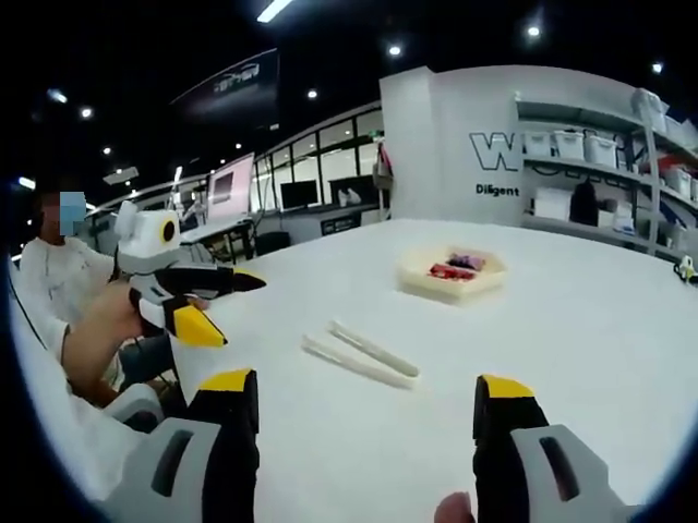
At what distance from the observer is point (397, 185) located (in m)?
2.90

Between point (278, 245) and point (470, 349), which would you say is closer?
point (470, 349)

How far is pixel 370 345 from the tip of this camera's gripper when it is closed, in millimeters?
124

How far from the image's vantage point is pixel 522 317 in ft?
0.87

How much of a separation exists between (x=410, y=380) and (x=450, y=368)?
0.04 m

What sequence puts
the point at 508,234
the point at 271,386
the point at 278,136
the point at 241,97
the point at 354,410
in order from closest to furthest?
the point at 354,410
the point at 271,386
the point at 241,97
the point at 508,234
the point at 278,136

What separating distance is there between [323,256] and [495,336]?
1.650ft

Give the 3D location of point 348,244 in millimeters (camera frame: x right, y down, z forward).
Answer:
(-47, -93, 760)

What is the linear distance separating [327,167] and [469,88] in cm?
320.3

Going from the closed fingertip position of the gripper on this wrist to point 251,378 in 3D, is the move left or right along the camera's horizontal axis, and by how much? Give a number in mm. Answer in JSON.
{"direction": "left", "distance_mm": 62}

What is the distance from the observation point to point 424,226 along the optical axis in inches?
39.76

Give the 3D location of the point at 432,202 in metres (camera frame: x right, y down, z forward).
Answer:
(0.880, -0.893, 2.731)

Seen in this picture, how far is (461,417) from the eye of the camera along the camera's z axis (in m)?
0.15

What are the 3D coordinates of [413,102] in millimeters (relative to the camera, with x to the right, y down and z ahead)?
(659, -2192, 2335)

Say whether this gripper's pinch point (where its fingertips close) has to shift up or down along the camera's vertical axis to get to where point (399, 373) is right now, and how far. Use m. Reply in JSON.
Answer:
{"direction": "down", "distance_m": 0.044}

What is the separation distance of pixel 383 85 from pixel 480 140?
5.079 feet

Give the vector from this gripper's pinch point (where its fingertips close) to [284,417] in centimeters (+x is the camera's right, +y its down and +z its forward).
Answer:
(-8.0, 7.1, 3.6)

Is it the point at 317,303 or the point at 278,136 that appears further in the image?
the point at 278,136

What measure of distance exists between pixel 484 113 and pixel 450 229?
2419 mm

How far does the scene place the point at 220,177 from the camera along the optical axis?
31.23 inches

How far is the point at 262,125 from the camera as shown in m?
0.61

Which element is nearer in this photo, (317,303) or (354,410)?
(354,410)

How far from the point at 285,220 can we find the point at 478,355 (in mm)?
2843

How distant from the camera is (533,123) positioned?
162.4cm

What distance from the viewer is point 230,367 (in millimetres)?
225

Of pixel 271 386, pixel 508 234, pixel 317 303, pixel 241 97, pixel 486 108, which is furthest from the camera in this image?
pixel 486 108

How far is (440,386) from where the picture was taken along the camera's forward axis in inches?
7.35
